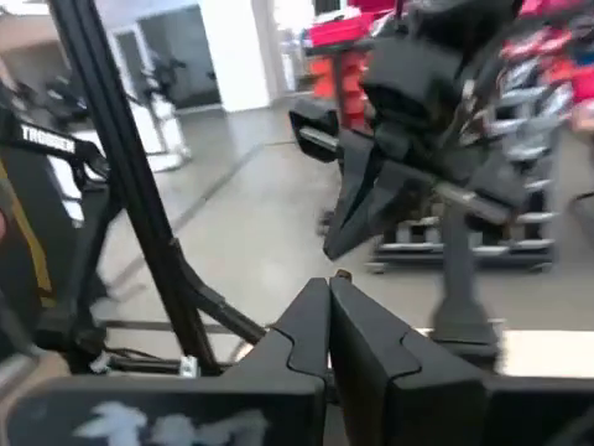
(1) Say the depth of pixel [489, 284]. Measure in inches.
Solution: 74.7 in.
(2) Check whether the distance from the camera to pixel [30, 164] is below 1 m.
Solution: No.
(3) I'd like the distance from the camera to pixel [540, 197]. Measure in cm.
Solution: 180.3 cm.
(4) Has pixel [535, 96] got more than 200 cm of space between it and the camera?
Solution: No.
